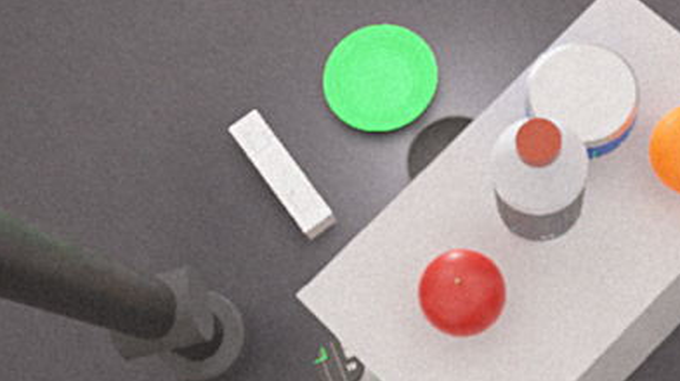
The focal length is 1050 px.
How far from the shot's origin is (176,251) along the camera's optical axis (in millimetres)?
1459

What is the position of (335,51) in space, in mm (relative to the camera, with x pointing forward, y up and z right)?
(1484, 194, -5)

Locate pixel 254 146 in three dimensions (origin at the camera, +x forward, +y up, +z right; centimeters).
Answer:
(144.6, 6.0, -11.6)

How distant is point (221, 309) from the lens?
4.541ft

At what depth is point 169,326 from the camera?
1.194m

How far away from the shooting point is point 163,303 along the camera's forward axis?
45.60 inches

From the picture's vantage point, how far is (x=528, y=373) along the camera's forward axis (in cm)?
75.6

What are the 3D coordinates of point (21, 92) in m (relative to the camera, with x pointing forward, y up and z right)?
(1.583, 0.143, -0.466)

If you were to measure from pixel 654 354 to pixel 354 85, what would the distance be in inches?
21.55

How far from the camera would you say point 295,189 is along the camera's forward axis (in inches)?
55.69

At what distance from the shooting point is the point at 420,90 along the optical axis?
4.768 feet

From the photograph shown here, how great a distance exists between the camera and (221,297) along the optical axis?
4.565 ft

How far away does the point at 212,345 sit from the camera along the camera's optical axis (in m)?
1.343

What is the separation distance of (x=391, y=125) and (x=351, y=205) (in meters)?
0.121
